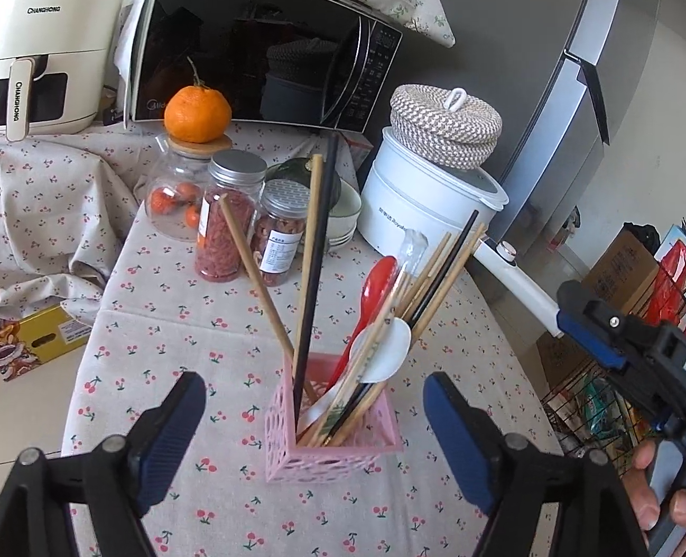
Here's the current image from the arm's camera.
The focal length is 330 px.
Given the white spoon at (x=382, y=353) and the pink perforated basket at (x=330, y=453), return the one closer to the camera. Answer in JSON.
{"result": "pink perforated basket"}
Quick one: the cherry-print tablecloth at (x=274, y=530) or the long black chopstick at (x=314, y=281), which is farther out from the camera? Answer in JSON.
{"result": "cherry-print tablecloth"}
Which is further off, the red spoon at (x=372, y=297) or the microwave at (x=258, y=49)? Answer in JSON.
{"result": "microwave"}
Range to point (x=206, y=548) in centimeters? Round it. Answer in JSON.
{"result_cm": 16}
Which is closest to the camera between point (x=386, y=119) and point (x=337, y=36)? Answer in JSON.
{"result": "point (x=337, y=36)"}
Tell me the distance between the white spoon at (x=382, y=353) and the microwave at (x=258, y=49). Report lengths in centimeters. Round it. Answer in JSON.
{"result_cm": 46}
